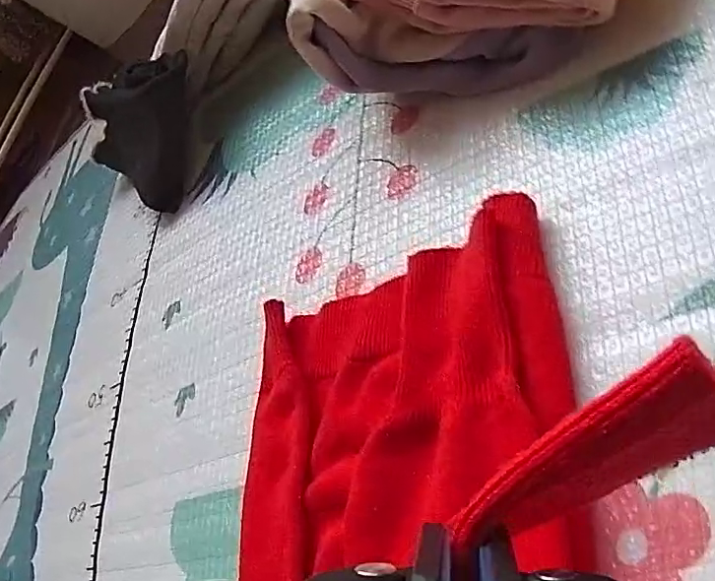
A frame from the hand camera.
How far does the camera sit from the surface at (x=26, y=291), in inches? 36.2 in
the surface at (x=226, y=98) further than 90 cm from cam no
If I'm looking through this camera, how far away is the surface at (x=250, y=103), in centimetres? 63.3 cm
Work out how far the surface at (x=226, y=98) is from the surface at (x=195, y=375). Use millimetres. 304 mm
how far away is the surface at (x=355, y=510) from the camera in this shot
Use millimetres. 312 mm
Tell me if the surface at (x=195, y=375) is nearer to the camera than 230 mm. no
